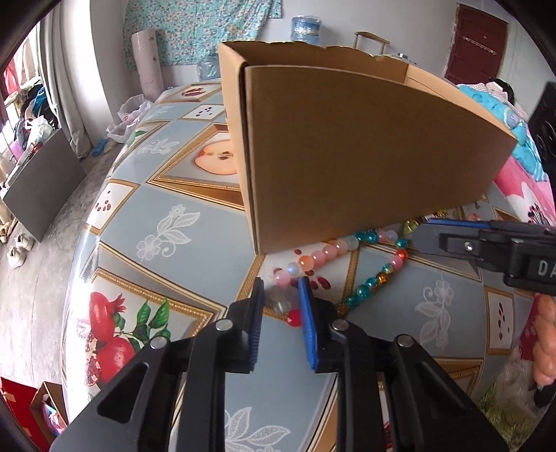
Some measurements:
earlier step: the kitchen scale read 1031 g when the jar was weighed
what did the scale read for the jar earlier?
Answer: it read 1031 g.
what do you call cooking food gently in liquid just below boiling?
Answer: simmering
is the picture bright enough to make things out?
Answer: yes, it's well lit
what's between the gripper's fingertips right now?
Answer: a string of colorful beads
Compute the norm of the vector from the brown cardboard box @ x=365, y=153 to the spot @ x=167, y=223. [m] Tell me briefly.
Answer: 0.149 m or so.
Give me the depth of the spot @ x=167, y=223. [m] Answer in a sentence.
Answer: The spot @ x=167, y=223 sits about 0.156 m away.
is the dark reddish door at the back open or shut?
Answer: the door looks shut.
